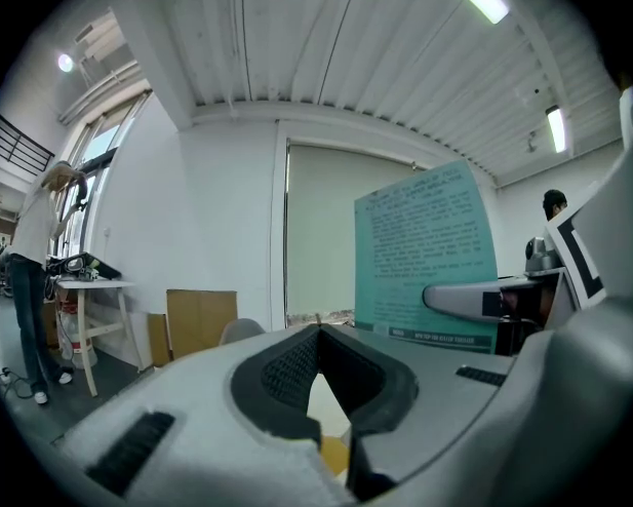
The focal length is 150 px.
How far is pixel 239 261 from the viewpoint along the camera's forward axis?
1.195 m

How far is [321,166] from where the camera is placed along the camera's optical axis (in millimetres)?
1583

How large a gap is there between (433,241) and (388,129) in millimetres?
2150

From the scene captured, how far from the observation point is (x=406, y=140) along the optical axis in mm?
1559

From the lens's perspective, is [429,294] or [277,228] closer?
[429,294]

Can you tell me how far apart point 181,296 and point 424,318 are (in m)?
1.530

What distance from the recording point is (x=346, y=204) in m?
1.593

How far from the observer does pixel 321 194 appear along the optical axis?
155.4cm

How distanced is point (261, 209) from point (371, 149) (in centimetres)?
151.5

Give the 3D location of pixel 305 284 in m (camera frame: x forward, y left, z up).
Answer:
(1.447, 0.107, -0.297)

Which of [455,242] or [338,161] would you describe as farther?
[338,161]

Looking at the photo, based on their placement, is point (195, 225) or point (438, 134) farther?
point (438, 134)

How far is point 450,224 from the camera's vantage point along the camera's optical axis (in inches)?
5.33

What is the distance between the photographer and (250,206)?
124.7cm

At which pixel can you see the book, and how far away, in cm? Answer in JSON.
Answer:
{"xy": [425, 256], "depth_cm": 15.7}

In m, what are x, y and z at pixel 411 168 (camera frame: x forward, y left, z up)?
(1.840, -1.370, 1.211)

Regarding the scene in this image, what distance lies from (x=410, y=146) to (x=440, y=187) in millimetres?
2381

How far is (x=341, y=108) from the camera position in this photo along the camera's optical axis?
136.2cm
